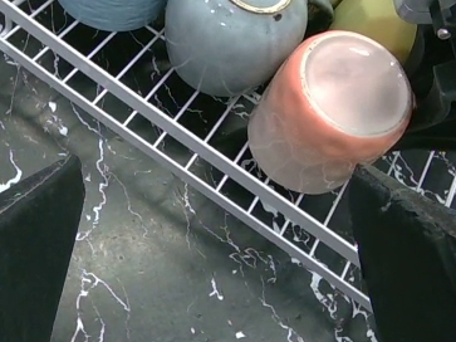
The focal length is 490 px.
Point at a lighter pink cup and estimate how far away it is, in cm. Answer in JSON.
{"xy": [333, 111], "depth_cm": 28.5}
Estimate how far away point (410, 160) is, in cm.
45.4
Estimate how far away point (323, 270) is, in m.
0.330
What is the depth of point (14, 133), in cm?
36.1
